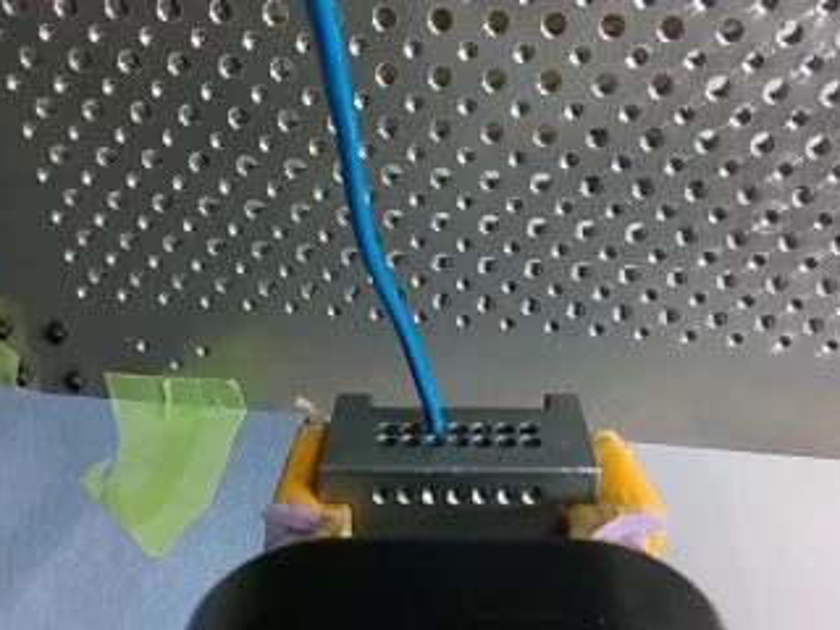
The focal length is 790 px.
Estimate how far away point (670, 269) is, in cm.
32.5
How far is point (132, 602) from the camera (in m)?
0.571
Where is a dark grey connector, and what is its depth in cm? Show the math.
Position in the image: (450, 460)
Edges: (318, 465), (597, 465)
Size in the image = 597 - 318 = 279 px
Actual size ≈ 4.2 cm
Distance = focal length * actual size / size in the image = 790 * 4.2 / 279 = 11.9 cm
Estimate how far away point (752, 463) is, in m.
0.434
